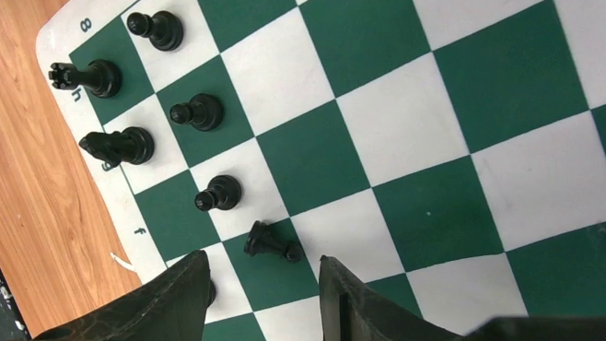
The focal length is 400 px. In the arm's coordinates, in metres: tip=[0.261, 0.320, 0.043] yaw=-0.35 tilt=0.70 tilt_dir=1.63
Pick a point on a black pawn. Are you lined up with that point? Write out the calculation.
Black pawn: pixel (261, 243)
Where the gripper would land, going straight down: (280, 244)
Error right in the image ≈ -0.007 m
Error up in the image ≈ 0.002 m
Image right, in the arm's axes = (cos(yaw), sin(yaw)) = (cos(-0.35), sin(-0.35)) = (0.939, -0.343)
Image up, in the arm's axes = (-sin(yaw), cos(yaw)) = (0.343, 0.939)
Move = error right * image right + error up * image up = -0.007 * (0.939, -0.343) + 0.002 * (0.343, 0.939) = (-0.006, 0.004) m
Target = tip + move = (0.261, 0.320) + (-0.006, 0.004) = (0.255, 0.324) m
Distance to move = sqrt((-0.006)^2 + 0.004^2) = 0.007 m
Lined up (within 0.02 m)? 0.007 < 0.02, so yes
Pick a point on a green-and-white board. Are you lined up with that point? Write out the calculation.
Green-and-white board: pixel (440, 140)
Where the gripper would land, going straight down: (280, 244)
Error right in the image ≈ 0.060 m
Error up in the image ≈ 0.044 m
Image right, in the arm's axes = (cos(yaw), sin(yaw)) = (cos(-0.35), sin(-0.35)) = (0.939, -0.343)
Image up, in the arm's axes = (-sin(yaw), cos(yaw)) = (0.343, 0.939)
Move = error right * image right + error up * image up = 0.060 * (0.939, -0.343) + 0.044 * (0.343, 0.939) = (0.071, 0.021) m
Target = tip + move = (0.261, 0.320) + (0.071, 0.021) = (0.332, 0.341) m
Distance to move = sqrt(0.071^2 + 0.021^2) = 0.074 m
Lined up (within 0.02 m)? 0.074 >= 0.02, so no
